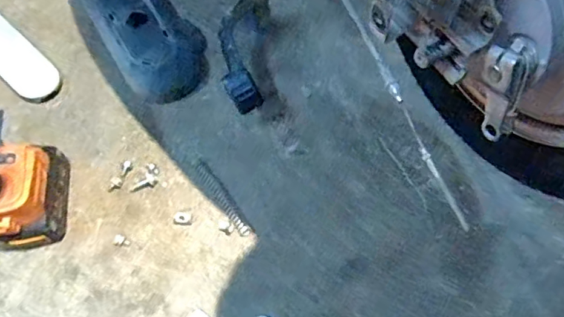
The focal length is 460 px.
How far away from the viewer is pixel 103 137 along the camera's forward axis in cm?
62.5

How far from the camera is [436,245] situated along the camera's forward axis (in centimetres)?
52.6

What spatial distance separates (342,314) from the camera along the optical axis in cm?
50.1

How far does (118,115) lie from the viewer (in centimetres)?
63.8

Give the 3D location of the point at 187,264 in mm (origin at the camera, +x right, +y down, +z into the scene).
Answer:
(-106, 122, 537)

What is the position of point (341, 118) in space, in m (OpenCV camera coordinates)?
(0.081, -0.053, 0.624)

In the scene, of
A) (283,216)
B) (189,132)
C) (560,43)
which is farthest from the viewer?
(189,132)

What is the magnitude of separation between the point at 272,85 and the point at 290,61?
4.7cm

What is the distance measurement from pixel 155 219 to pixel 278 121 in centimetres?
19.9

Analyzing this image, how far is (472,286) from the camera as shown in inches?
19.83

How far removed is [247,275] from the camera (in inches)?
20.75

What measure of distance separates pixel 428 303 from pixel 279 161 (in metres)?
0.252

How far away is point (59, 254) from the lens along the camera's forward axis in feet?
1.826

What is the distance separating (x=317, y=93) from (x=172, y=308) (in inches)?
12.99

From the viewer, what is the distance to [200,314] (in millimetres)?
507

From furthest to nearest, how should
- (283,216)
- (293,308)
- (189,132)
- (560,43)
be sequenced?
(189,132)
(283,216)
(293,308)
(560,43)

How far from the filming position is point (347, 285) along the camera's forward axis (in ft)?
1.694

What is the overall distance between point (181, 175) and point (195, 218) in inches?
2.44

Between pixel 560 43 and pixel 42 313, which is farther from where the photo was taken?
pixel 42 313

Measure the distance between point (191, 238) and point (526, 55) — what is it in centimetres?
39.9

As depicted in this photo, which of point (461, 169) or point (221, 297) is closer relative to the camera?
point (221, 297)

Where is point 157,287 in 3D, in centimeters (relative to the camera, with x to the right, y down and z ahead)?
(-13.8, 14.4, 52.7)

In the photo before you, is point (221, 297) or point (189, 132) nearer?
point (221, 297)
